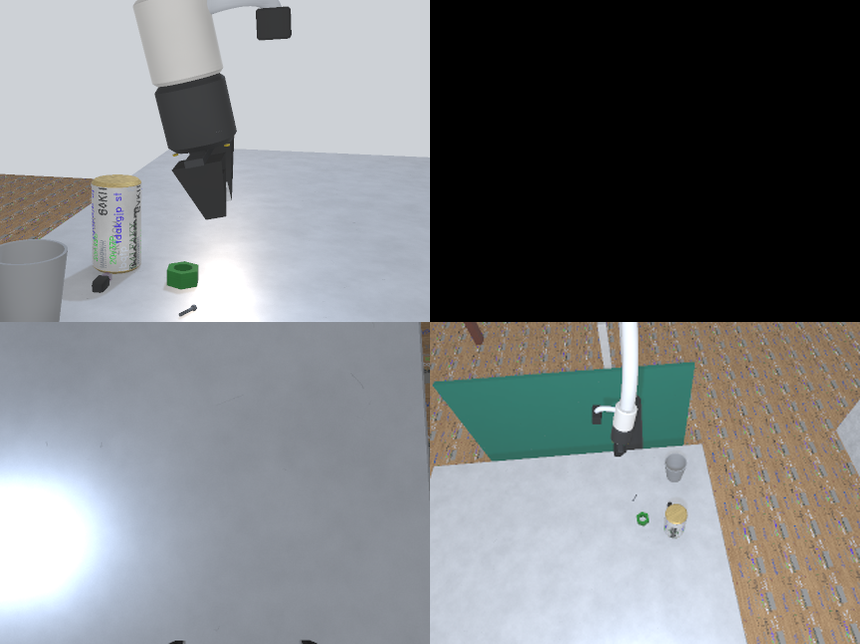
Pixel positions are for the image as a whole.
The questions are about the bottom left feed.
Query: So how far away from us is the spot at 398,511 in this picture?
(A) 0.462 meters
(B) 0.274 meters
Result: (B) 0.274 meters
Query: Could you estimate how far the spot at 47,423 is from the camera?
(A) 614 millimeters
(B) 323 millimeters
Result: (B) 323 millimeters
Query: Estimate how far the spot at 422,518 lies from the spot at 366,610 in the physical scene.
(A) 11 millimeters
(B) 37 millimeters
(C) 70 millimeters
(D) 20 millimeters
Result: (C) 70 millimeters
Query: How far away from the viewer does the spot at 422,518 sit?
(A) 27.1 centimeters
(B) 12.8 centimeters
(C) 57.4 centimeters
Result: (A) 27.1 centimeters
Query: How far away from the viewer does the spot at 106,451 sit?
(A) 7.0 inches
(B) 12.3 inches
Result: (B) 12.3 inches
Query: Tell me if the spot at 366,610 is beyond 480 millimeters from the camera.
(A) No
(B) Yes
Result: (A) No
